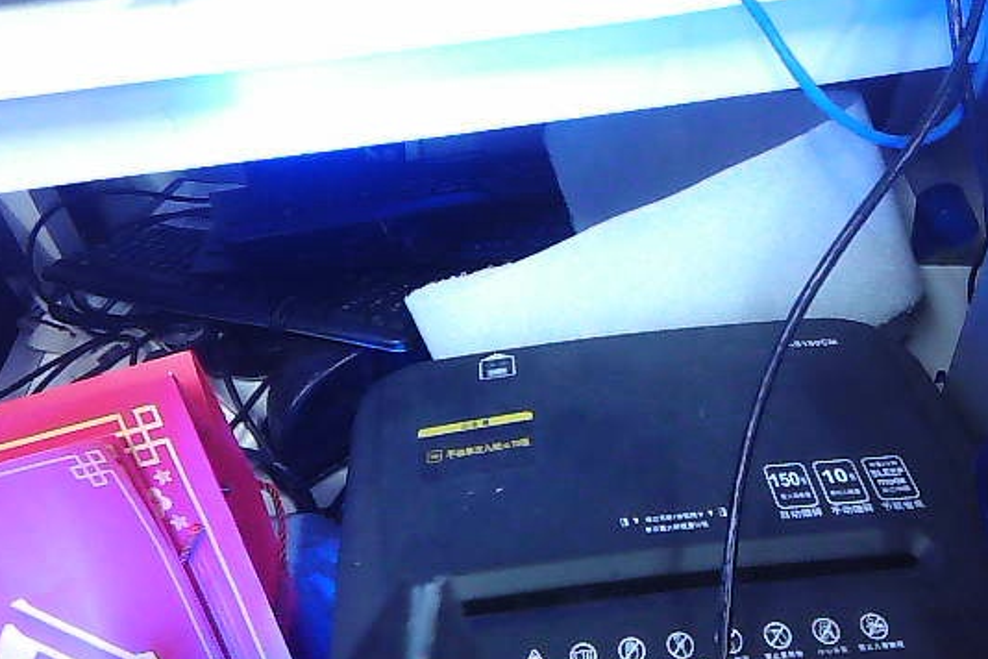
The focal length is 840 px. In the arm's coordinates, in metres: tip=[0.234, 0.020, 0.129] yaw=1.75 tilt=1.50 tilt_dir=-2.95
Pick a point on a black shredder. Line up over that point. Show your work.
Black shredder: pixel (674, 506)
Going straight down, the gripper lands: below the picture
Gap right in the picture: about 0.062 m
Gap up in the picture: about 0.218 m
Picture right, in the arm's axes = (cos(yaw), sin(yaw)) = (cos(1.75), sin(1.75)) = (-0.178, 0.984)
Picture up, in the arm's axes = (-sin(yaw), cos(yaw)) = (-0.984, -0.178)
Move = gap right * picture right + gap up * picture up = 0.062 * (-0.178, 0.984) + 0.218 * (-0.984, -0.178) = (-0.226, 0.022) m
Goal = tip + move = (0.234, 0.020) + (-0.226, 0.022) = (0.008, 0.042) m
Distance to move = sqrt((-0.226)^2 + 0.022^2) = 0.227 m
Lined up already (within 0.02 m)? 0.227 >= 0.02, so no
